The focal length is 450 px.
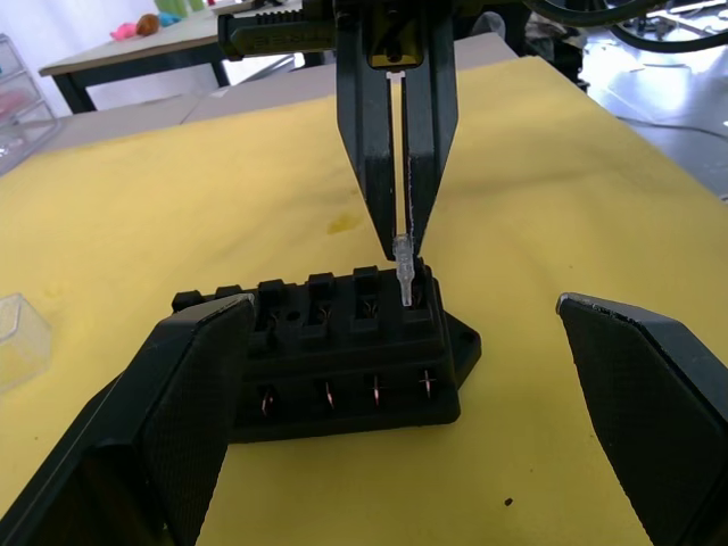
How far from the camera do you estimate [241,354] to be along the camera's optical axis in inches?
3.77

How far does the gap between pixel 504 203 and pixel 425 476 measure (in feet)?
0.454

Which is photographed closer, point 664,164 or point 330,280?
point 330,280

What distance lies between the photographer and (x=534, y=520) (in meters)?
0.100

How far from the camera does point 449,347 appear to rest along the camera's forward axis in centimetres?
12.5

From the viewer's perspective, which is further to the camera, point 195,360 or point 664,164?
point 664,164

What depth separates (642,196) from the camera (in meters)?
0.195

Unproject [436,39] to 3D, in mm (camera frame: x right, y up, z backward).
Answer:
(23, 69, -132)

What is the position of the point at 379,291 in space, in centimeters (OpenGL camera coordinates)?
(0.6, -0.7, -13.5)

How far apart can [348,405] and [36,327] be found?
153mm

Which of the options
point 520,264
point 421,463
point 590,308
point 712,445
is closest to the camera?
point 712,445

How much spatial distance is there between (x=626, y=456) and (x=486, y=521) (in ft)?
0.138

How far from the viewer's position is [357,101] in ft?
0.418

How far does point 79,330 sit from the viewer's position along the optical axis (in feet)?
0.647

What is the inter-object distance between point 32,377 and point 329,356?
138mm

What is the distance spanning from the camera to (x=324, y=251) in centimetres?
20.8

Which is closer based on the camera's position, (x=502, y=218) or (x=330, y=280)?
(x=330, y=280)

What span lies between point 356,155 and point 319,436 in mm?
82

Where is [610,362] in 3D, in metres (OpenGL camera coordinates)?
(0.046, -0.017, -0.080)

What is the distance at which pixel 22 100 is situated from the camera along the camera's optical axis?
528 millimetres

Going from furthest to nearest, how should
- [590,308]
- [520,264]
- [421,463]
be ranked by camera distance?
1. [520,264]
2. [421,463]
3. [590,308]

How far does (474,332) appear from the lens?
0.138m
